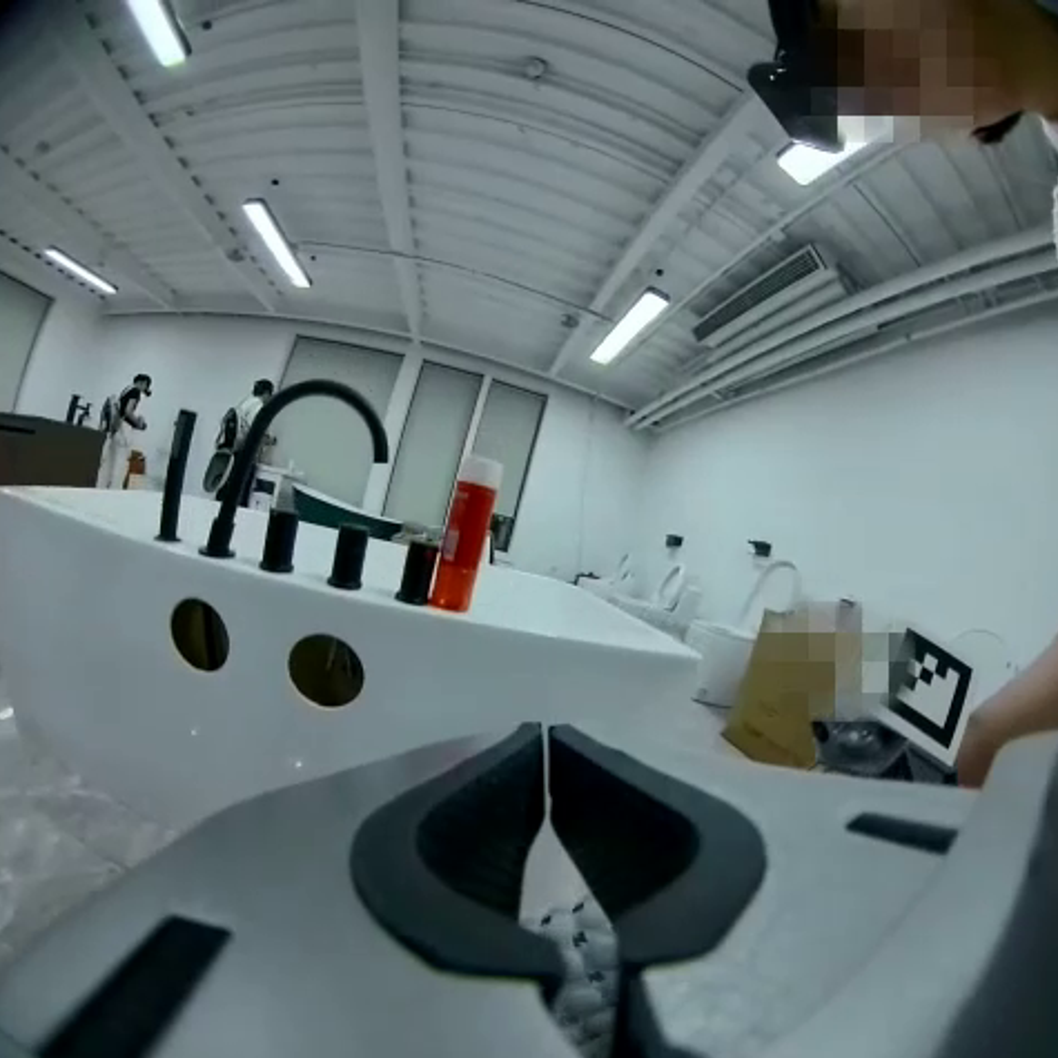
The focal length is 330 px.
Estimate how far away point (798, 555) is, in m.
2.09
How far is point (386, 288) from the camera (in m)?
2.74
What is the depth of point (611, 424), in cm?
441.8
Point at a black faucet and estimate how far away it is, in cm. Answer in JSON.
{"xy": [243, 471], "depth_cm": 37.4}
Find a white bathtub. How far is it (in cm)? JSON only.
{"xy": [324, 669], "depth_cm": 41.7}
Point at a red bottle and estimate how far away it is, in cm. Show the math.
Location: (468, 533)
Endpoints: (449, 612), (483, 460)
Span in the image = sqrt((483 - 449)**2 + (612 - 460)**2) = 156 px
Real span ~ 21.6 cm
Distance = focal length * real span / span in the image = 330 * 21.6 / 156 = 45.7 cm
